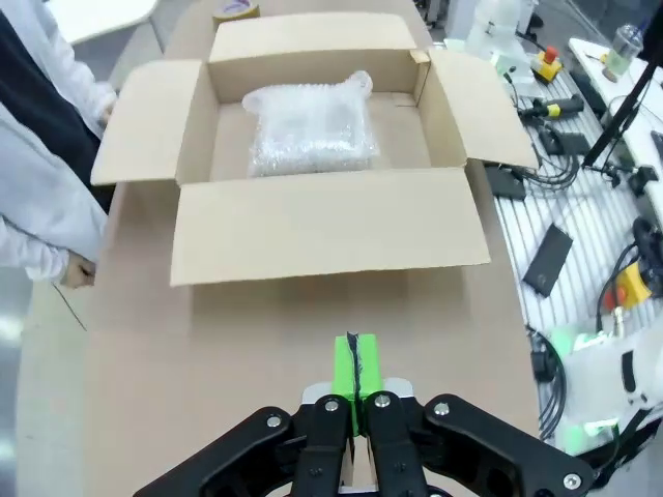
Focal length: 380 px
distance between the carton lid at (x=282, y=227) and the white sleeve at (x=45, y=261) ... 44.8cm
